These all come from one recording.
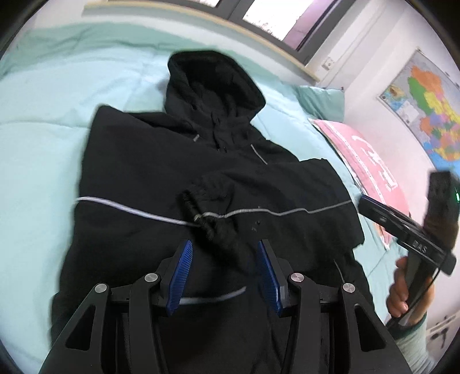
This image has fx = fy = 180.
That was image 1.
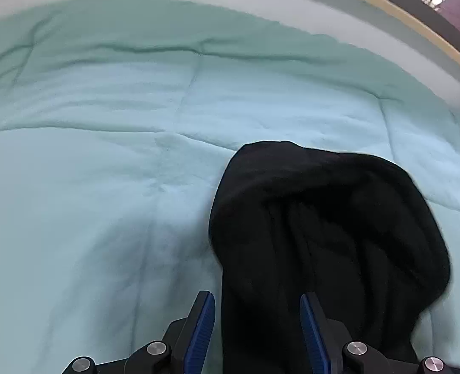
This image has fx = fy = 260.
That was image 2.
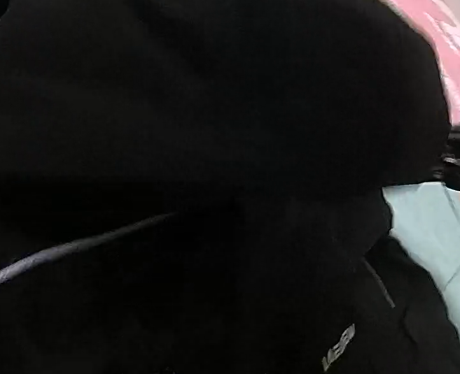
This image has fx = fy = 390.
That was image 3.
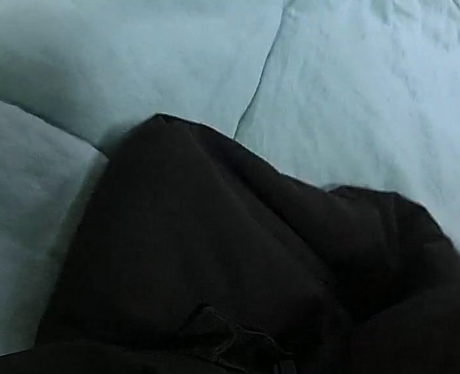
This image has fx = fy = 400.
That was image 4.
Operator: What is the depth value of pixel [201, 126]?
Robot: 13.9 centimetres.
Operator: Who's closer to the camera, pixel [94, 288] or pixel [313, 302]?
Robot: Pixel [94, 288].
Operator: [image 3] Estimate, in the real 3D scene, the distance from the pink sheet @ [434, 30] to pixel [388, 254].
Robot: 63.2 centimetres.
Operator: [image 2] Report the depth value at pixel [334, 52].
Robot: 47.6 centimetres.
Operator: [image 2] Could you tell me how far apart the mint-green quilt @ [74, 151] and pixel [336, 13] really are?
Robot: 55.5 centimetres.
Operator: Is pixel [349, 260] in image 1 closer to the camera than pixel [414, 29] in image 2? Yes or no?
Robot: Yes.
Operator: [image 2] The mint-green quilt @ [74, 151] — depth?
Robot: 27.1 centimetres.
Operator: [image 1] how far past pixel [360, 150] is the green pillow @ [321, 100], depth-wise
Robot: 11.2 centimetres.
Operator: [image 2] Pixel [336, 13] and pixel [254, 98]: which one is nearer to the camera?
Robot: Pixel [254, 98].
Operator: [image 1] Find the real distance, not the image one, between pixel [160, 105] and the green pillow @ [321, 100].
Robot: 88.9 centimetres.
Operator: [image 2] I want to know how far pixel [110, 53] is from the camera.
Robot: 38.7 centimetres.
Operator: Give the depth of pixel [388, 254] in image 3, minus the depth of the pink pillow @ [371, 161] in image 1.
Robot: -21.9 centimetres.
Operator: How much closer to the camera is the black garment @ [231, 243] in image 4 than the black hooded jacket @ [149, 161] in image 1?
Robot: 9.4 centimetres.
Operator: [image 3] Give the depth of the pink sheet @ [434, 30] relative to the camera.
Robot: 77.1 centimetres.
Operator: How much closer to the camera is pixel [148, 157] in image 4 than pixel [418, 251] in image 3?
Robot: 39.6 centimetres.
